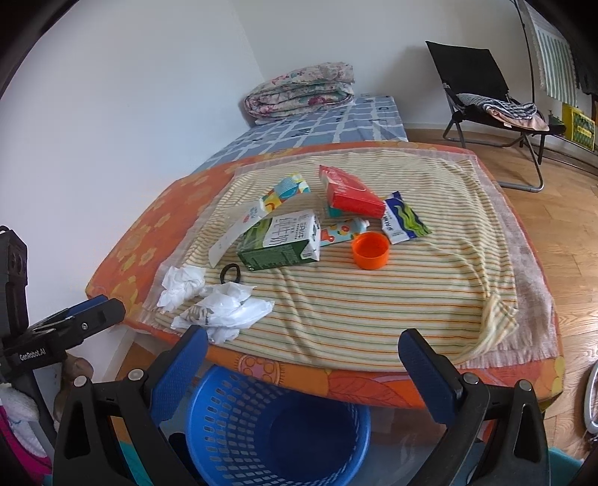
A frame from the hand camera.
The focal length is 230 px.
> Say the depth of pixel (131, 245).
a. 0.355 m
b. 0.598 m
b
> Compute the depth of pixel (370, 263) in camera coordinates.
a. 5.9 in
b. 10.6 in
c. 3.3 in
b
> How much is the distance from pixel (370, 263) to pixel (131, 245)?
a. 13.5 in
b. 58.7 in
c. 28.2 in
c
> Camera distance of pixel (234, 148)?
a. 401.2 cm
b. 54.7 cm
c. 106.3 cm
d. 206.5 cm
c
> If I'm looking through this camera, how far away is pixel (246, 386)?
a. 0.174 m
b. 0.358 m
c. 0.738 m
b
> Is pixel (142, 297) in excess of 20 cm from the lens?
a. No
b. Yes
b
